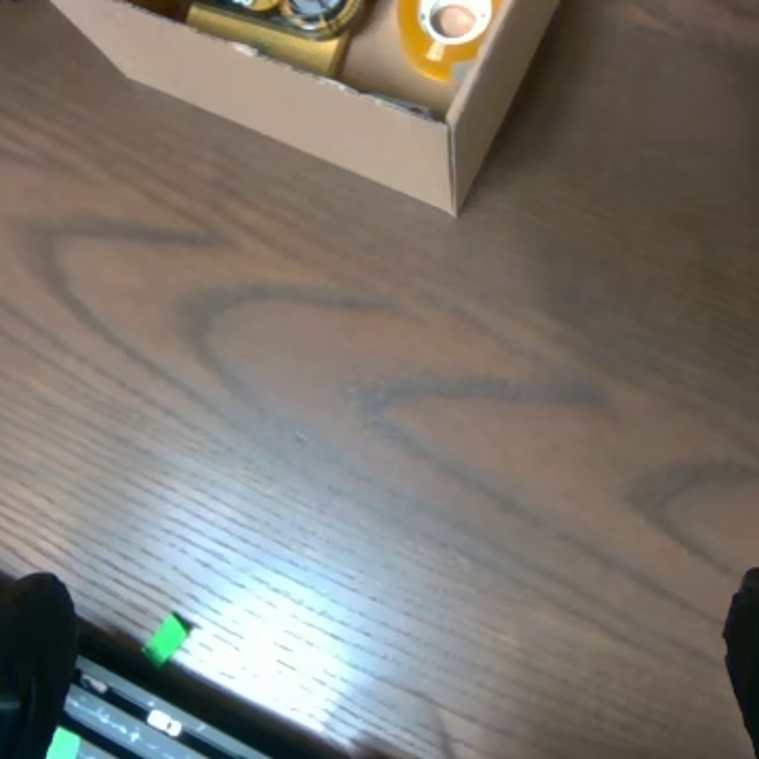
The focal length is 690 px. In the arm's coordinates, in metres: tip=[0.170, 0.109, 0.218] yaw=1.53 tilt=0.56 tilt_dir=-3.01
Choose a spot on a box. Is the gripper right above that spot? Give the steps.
Box: pixel (418, 150)
Spot straight below the gripper: (444, 509)
Error right in the picture ~ -0.008 m
Error up in the picture ~ 0.144 m
Picture right, in the arm's axes = (cos(yaw), sin(yaw)) = (cos(1.53), sin(1.53)) = (0.041, 0.999)
Picture up, in the arm's axes = (-sin(yaw), cos(yaw)) = (-0.999, 0.041)
Move = error right * picture right + error up * picture up = -0.008 * (0.041, 0.999) + 0.144 * (-0.999, 0.041) = (-0.144, -0.002) m
New position = tip + move = (0.170, 0.109) + (-0.144, -0.002) = (0.026, 0.107) m
Length of the move = sqrt((-0.144)**2 + (-0.002)**2) = 0.144 m
Lined up (within 0.02 m)? 0.144 >= 0.02, so no
